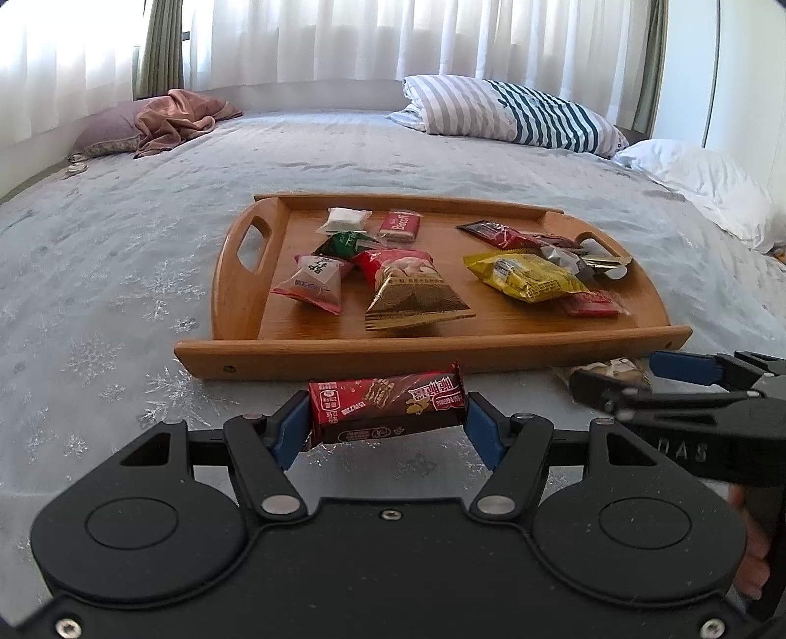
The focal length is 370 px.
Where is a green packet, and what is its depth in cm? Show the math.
Pixel: (342, 245)
Endpoints: (320, 245), (385, 245)
Span in the image = 385 − 320 = 65 px
Actual span ≈ 5.0 cm
Distance = focal length × actual span / span in the image = 370 × 5.0 / 65 = 28.5 cm
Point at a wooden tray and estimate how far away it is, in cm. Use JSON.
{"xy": [258, 325], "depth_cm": 22.5}
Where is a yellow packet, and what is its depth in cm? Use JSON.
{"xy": [530, 278], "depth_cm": 25.5}
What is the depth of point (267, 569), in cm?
4.3
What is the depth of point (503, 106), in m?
1.05
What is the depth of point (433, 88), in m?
1.05
